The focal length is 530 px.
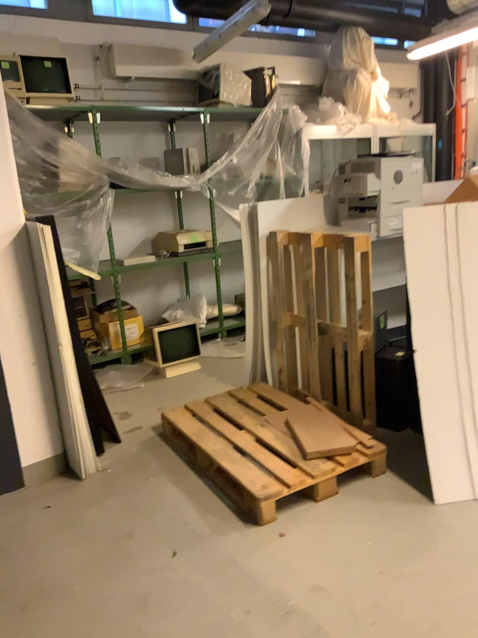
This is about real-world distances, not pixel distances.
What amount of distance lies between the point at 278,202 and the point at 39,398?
2008 mm

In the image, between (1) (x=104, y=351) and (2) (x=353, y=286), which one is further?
(1) (x=104, y=351)

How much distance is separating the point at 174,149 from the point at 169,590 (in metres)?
3.90

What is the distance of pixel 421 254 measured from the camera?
252 centimetres

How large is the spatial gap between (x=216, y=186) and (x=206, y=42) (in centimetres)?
127

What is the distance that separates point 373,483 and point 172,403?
1.65 meters

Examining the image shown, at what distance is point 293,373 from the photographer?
143 inches

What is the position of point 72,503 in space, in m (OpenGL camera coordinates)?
(-0.85, -0.98, -2.71)

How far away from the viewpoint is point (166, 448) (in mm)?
3184

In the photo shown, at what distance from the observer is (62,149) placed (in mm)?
4051

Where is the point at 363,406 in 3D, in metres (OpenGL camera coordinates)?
(0.74, -0.56, -3.12)

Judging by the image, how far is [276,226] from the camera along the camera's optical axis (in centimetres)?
363

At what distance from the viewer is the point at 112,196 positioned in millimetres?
4445

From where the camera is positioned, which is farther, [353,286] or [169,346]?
[169,346]

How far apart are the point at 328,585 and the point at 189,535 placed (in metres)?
0.67

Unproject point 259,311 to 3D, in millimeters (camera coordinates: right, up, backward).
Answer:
(148, 3, -3719)

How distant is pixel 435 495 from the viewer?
2492mm

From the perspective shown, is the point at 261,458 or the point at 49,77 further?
the point at 49,77

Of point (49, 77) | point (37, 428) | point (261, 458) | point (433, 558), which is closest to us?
point (433, 558)

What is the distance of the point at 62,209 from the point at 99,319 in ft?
3.41

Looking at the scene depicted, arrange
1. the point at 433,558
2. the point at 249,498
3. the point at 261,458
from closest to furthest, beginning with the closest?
the point at 433,558
the point at 249,498
the point at 261,458

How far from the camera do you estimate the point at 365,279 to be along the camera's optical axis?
9.82ft

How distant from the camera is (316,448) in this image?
2.74 meters
